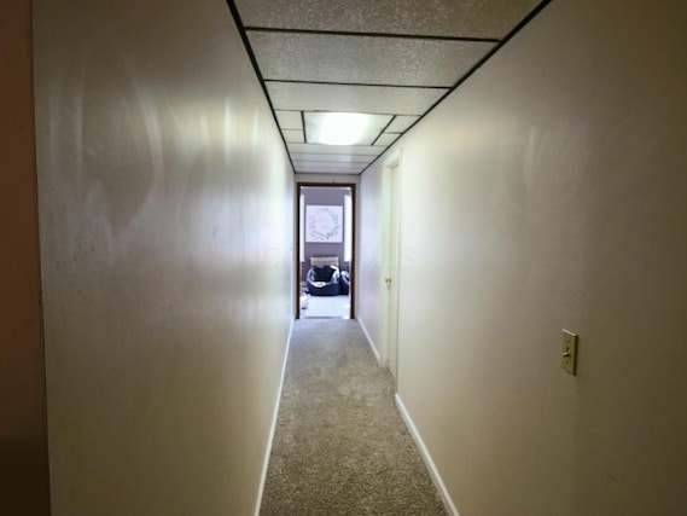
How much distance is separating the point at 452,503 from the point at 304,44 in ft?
7.42

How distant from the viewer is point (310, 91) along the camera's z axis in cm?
194

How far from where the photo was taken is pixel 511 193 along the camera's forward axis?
53.7 inches

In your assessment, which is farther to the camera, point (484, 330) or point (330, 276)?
point (330, 276)

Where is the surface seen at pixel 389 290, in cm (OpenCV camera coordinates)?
(47, 34, 375)

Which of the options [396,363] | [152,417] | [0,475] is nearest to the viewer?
[0,475]

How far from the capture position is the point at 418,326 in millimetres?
2569

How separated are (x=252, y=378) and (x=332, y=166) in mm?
3455

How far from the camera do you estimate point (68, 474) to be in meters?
0.43

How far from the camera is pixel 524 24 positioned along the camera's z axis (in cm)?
126

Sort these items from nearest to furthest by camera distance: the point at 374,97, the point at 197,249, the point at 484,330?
the point at 197,249, the point at 484,330, the point at 374,97

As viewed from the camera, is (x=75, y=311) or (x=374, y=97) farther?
(x=374, y=97)

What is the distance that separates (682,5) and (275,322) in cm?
266

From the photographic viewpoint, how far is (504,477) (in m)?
1.40

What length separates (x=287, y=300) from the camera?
172 inches

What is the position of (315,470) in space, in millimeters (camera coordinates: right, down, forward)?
(-169, 1289, 2197)

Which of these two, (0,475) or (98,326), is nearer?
(0,475)

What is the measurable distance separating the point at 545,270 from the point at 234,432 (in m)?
1.22

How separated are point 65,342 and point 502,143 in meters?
1.48

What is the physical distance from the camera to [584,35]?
0.99 metres

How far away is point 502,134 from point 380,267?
263 centimetres

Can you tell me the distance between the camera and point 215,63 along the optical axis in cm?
104

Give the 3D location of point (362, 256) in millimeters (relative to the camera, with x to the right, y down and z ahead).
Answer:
(271, -17, 5126)
